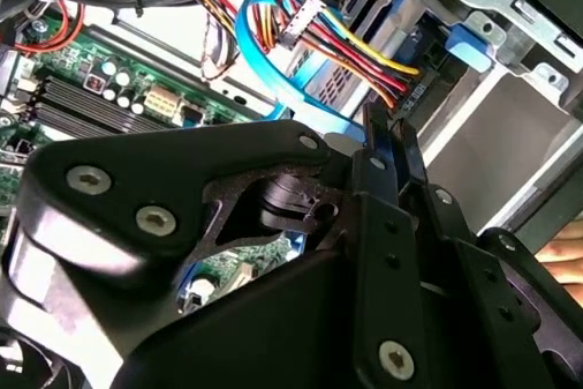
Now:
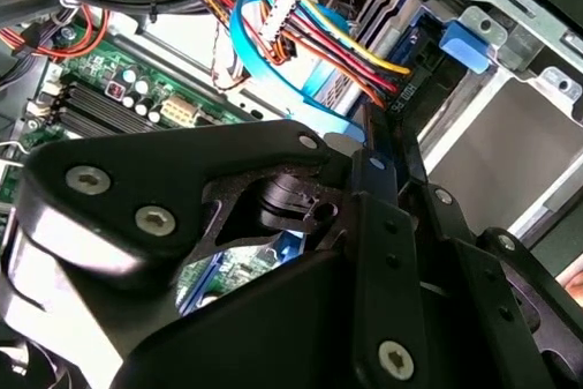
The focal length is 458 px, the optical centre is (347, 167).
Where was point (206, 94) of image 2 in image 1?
[189, 82]
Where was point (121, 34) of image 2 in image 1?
[95, 24]
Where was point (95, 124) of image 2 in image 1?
[73, 118]
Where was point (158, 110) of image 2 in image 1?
[141, 101]
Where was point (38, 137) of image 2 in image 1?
[11, 134]
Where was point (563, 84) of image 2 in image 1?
[553, 78]
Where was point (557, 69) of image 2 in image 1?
[547, 65]
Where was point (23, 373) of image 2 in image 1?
[19, 371]
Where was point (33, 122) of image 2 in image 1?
[6, 119]
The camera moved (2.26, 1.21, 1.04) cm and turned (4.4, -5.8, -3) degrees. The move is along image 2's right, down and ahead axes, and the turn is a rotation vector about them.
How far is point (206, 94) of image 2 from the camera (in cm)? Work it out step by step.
In image 1: (189, 82)
Lens distortion: small
With the camera's turn undone = (189, 82) rotated by (-4.4, 5.8, 3) degrees = (244, 113)
Parallax in x = 244 − 206 = 38 px
Pixels from centre = 244 − 347 = -103 px
Depth = (focal length × move right − pixels from centre × move ahead) ÷ parallax = (458 × 2.26 − (-103) × 1.04) ÷ 38 = (1035.08 − (-107.12)) ÷ 38 = 1142.2 ÷ 38 = 30.1 cm
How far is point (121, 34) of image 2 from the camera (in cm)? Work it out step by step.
In image 1: (95, 24)
Lens distortion: small
With the camera's turn undone = (95, 24) rotated by (-4.4, 5.8, 3) degrees = (163, 57)
Parallax in x = 163 − 121 = 42 px
Pixels from centre = 163 − 347 = -184 px
Depth = (focal length × move right − pixels from centre × move ahead) ÷ parallax = (458 × 2.26 − (-184) × 1.04) ÷ 42 = (1035.08 − (-191.36)) ÷ 42 = 1226.44 ÷ 42 = 29.2 cm
